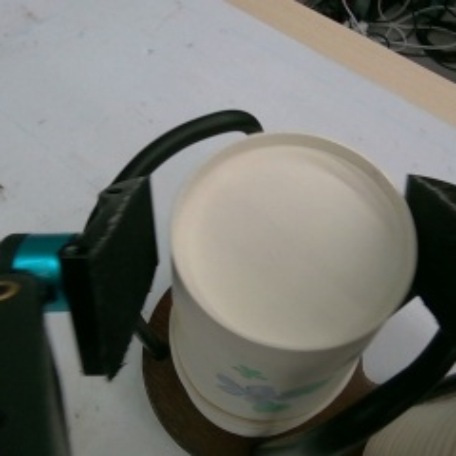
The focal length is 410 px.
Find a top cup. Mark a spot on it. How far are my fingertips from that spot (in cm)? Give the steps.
Where the fingertips would meet: pixel (277, 251), depth: about 11.2 cm
Top cup: pixel (289, 276), depth: about 8.6 cm
Forward = object depth - fingertip depth = 8.6 - 11.2 = -2.6 cm
Right of the fingertips: about 0.1 cm
Down from the fingertips: about 0.4 cm
Straight-line distance = sqrt(forward^2 + right^2 + down^2) = sqrt((-2.6)^2 + 0.1^2 + 0.4^2) = 2.6 cm
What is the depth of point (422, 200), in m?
0.098
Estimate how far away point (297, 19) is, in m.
0.379
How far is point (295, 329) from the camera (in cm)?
8.2
